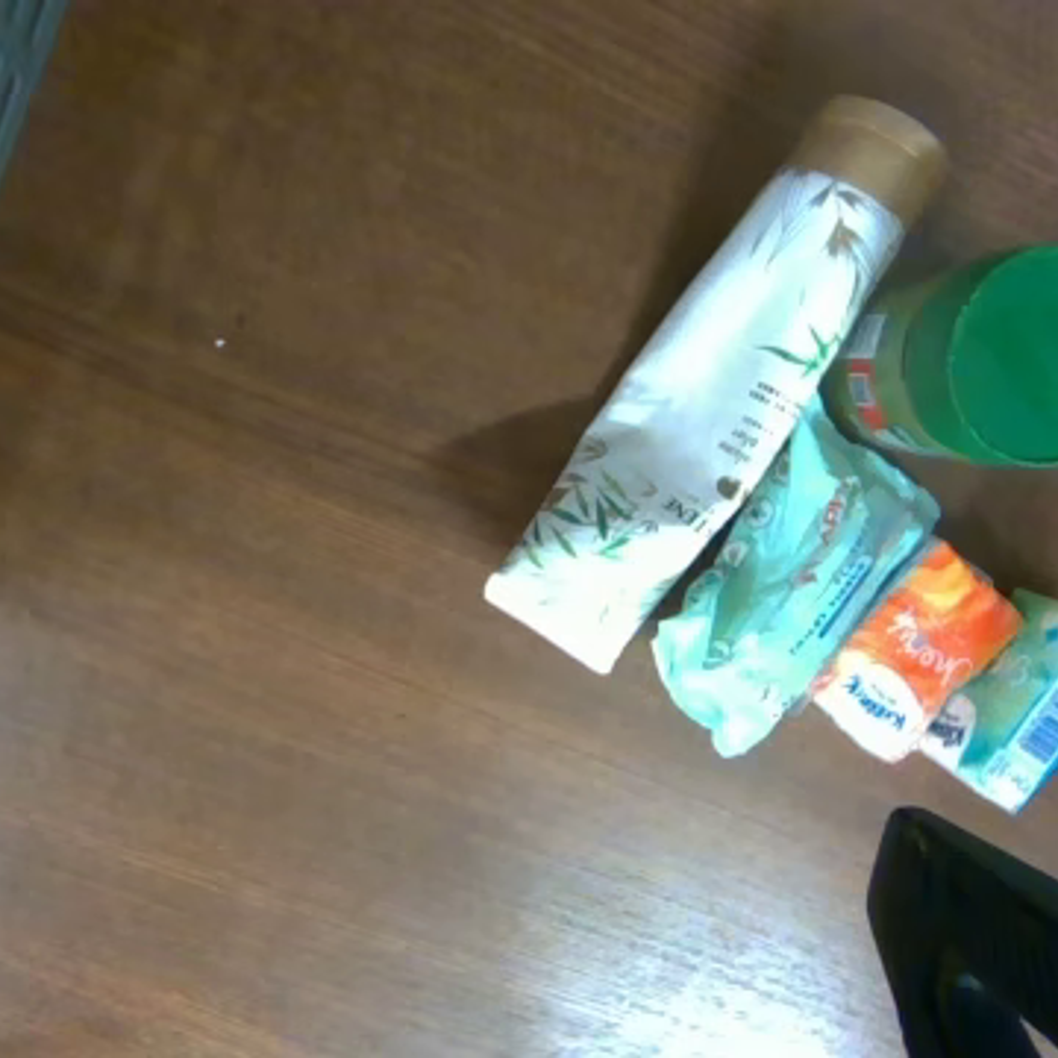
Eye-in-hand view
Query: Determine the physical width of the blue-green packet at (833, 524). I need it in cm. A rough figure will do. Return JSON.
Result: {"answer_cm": 6}
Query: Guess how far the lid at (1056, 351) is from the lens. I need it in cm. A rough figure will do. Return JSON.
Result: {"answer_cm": 28}
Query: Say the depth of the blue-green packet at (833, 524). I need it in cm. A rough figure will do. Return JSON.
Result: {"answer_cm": 33}
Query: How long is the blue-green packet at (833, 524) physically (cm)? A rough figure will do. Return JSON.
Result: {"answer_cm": 12}
